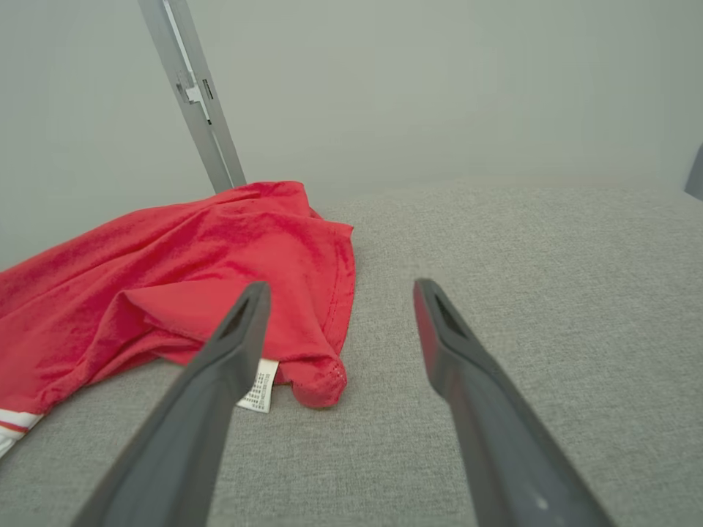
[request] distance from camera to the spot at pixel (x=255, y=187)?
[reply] Seen from the camera, the spot at pixel (x=255, y=187) lies at a depth of 42.3 cm.
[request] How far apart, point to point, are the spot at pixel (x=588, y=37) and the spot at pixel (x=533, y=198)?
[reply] Measured in 3D, the distance from the spot at pixel (x=588, y=37) to the spot at pixel (x=533, y=198) is 46.1 cm.
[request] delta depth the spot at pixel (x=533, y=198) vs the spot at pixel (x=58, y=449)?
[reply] The distance from the camera to the spot at pixel (x=533, y=198) exceeds that to the spot at pixel (x=58, y=449) by 17.3 cm.
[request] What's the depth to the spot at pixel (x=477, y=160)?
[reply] Along the camera's viewing axis, the spot at pixel (x=477, y=160) is 75.0 cm out.
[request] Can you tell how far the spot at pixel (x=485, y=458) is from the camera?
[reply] The camera is separated from the spot at pixel (x=485, y=458) by 6.5 cm.
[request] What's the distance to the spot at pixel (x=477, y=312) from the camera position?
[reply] In this image, the depth of the spot at pixel (x=477, y=312) is roughly 26.1 cm.
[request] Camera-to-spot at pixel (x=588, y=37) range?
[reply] The camera is separated from the spot at pixel (x=588, y=37) by 63.2 cm.
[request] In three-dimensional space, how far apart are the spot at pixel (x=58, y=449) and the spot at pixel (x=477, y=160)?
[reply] The estimated distance from the spot at pixel (x=477, y=160) to the spot at pixel (x=58, y=449) is 76.9 cm.
